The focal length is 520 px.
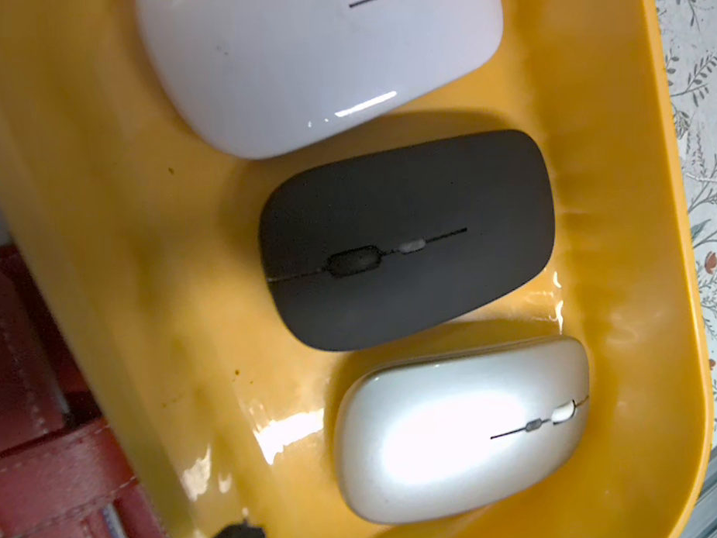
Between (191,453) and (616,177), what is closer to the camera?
(191,453)

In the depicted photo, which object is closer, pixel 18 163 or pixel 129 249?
pixel 18 163

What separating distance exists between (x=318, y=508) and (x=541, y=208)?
0.128m

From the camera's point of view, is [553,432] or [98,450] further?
[553,432]

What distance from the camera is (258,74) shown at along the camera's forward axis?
0.150 meters

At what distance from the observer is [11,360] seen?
149 millimetres

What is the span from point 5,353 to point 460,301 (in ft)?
0.379

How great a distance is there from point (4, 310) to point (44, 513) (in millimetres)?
47

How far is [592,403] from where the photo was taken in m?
0.217

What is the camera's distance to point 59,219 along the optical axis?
0.361 feet

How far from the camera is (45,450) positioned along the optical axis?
0.152m

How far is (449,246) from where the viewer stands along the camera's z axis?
0.552ft

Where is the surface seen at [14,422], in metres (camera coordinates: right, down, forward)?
(-0.076, 0.033, 0.151)

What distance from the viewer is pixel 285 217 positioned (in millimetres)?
162

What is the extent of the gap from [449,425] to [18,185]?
0.131 meters

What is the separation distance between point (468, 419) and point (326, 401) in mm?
49

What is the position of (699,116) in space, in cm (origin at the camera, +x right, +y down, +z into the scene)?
(17.5, -7.5, 23.3)

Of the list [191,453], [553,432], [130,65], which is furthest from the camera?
[553,432]

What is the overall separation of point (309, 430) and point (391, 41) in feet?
0.398

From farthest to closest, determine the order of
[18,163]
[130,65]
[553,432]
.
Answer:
1. [553,432]
2. [130,65]
3. [18,163]

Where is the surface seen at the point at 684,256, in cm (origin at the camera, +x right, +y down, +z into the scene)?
(11.0, -0.4, 15.6)

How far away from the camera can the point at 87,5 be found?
0.154 metres

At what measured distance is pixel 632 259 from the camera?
176mm
